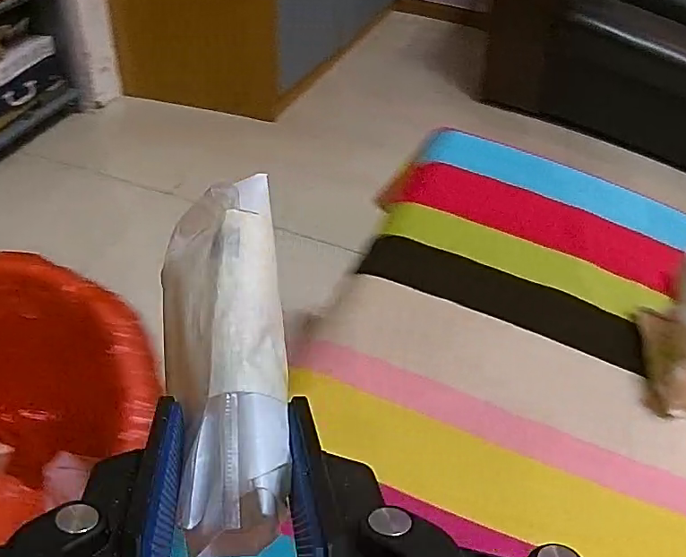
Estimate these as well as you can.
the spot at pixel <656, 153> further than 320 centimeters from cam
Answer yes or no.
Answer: no
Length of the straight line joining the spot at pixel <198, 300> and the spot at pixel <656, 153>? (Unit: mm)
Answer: ~1662 millimeters
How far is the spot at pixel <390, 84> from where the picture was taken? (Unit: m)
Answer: ~1.594 meters
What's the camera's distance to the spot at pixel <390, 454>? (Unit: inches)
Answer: ~10.3 inches
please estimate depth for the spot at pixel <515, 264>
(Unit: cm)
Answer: ~37.0 centimeters
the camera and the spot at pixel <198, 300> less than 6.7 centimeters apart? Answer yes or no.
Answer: no
